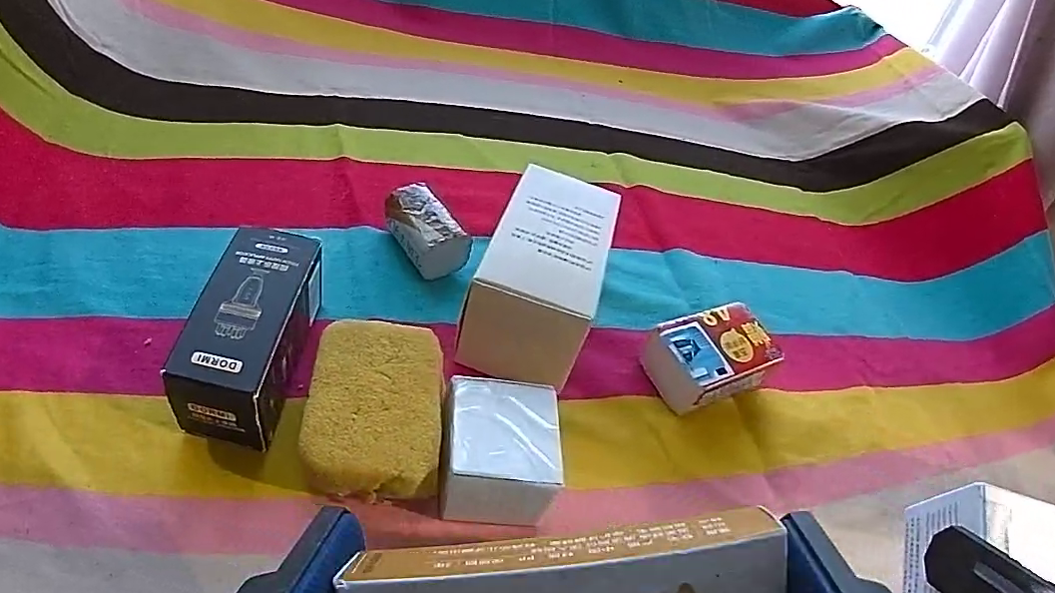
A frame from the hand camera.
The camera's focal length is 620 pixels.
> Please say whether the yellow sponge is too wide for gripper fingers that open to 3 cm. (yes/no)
Yes.
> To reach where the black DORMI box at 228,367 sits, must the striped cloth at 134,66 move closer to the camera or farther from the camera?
closer
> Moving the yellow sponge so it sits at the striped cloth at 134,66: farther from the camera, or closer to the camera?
farther
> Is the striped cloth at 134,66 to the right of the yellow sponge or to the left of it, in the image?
left
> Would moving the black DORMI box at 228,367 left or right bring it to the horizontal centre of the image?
right
